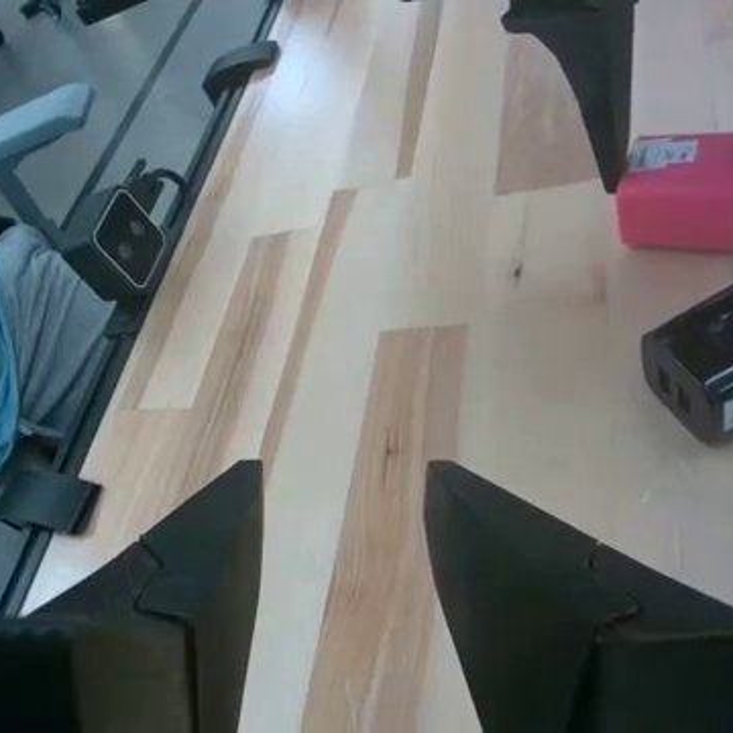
1. If the pink charger were pushed sideways toward the image's nearest edge, would it go left or right?
Right
2. Nudging the pink charger so it sits nearer the image's vertical centre line means moving it which way, right or left?
Left
